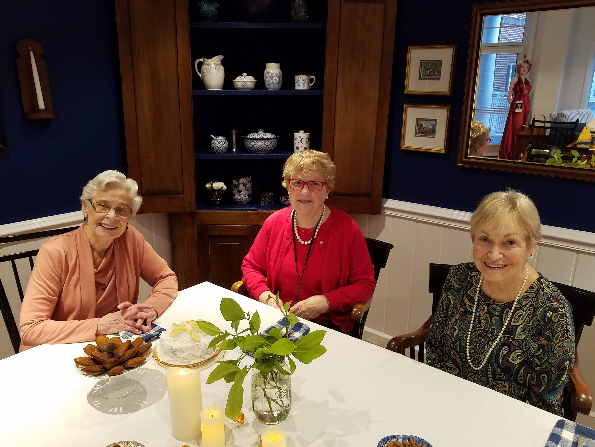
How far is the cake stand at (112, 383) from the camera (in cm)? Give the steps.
Edge pixels: (75, 368), (151, 358)
Physical size ≈ 20.0 cm
Size in the image = sqrt((151 - 75)^2 + (368 - 358)^2) = 77 px
Focal length ≈ 450 px
Distance from the camera = focal length * physical size / size in the image = 450 * 20.0 / 77 = 116.9 cm
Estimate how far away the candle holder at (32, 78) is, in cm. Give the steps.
Edge pixels: (26, 38), (39, 118)
Physical size ≈ 33.0 cm
Size in the image = sqrt((39 - 26)^2 + (118 - 38)^2) = 81 px
Distance from the camera = focal length * physical size / size in the image = 450 * 33.0 / 81 = 183.3 cm
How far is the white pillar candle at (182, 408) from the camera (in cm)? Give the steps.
Edge pixels: (181, 367), (188, 441)
Physical size ≈ 16.7 cm
Size in the image = sqrt((188 - 181)^2 + (441 - 367)^2) = 74 px
Distance from the camera = focal length * physical size / size in the image = 450 * 16.7 / 74 = 101.6 cm
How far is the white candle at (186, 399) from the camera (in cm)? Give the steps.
Edge pixels: (182, 367), (189, 440)
Physical size ≈ 16.7 cm
Size in the image = sqrt((189 - 182)^2 + (440 - 367)^2) = 73 px
Distance from the camera = focal length * physical size / size in the image = 450 * 16.7 / 73 = 102.9 cm
